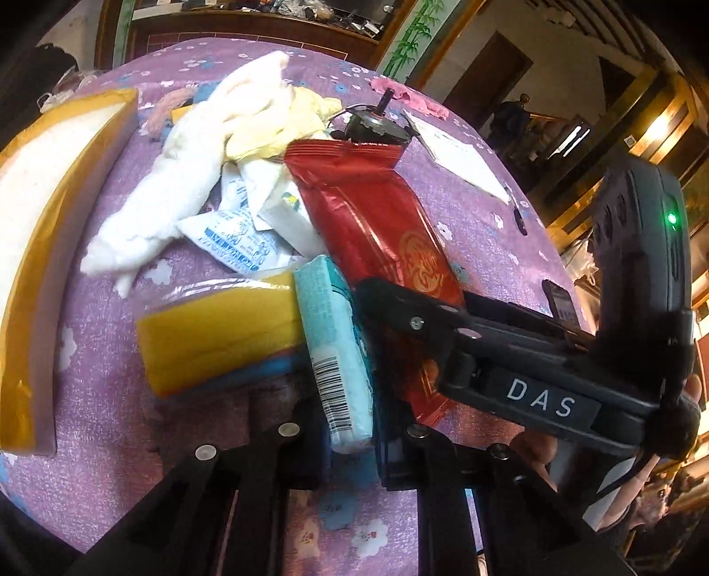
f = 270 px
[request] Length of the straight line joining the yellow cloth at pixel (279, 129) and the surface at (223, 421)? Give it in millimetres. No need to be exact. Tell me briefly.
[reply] Estimated: 166 millimetres.
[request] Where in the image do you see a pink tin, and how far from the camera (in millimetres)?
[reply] I can't see the pink tin here.
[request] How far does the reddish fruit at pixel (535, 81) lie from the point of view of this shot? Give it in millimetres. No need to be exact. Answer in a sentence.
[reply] No reddish fruit in view, so I can't say.
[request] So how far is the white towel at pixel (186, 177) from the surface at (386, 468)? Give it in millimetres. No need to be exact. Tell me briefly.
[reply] Looks like 152 millimetres.
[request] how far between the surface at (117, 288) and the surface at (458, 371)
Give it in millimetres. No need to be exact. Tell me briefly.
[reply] Approximately 154 millimetres.
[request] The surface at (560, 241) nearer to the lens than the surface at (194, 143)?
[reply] Nope.
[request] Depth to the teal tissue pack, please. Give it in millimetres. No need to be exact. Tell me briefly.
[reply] 94 millimetres from the camera.
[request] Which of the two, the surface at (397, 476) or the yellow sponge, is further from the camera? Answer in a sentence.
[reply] The yellow sponge lies farther out.
